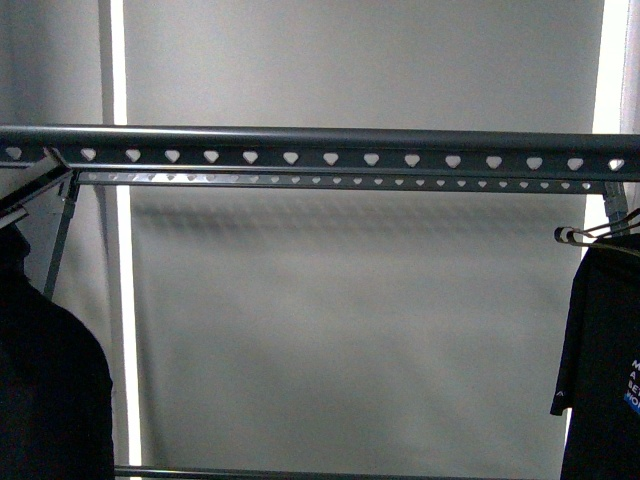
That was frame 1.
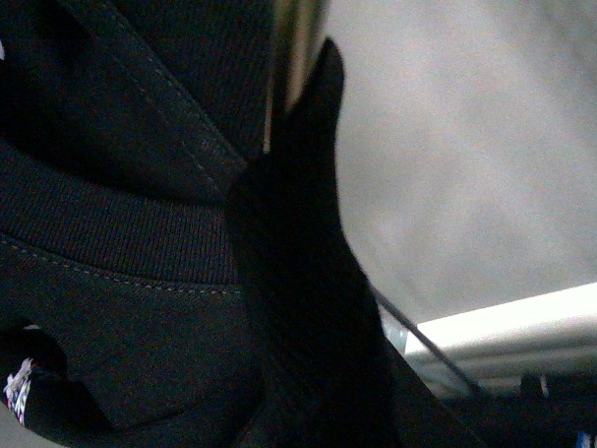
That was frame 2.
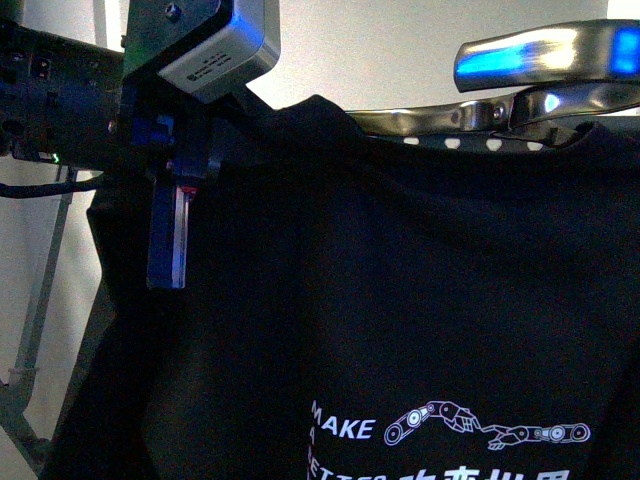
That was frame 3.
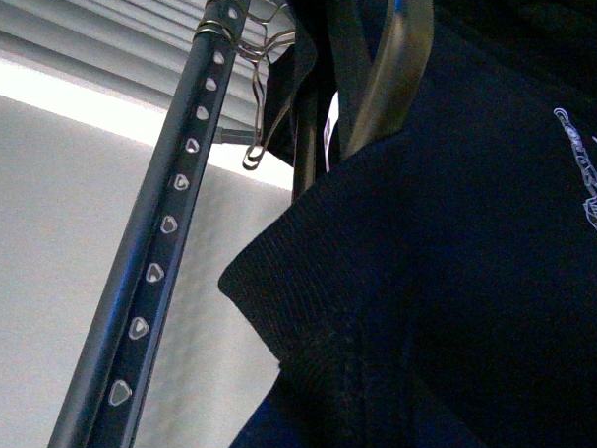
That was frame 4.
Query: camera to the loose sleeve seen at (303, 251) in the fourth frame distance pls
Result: 3 inches
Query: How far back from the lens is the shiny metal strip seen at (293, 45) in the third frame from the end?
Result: 3 inches
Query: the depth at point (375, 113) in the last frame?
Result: 3 inches
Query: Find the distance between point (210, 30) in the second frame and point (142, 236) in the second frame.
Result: 2 inches
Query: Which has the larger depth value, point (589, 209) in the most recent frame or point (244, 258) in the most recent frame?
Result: Point (589, 209) in the most recent frame
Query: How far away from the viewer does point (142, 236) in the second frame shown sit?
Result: 4 inches
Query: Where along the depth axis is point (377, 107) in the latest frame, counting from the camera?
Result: 3 inches
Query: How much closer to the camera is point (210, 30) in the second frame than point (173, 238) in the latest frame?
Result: 12 inches
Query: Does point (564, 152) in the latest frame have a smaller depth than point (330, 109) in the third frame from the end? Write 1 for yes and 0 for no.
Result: 0
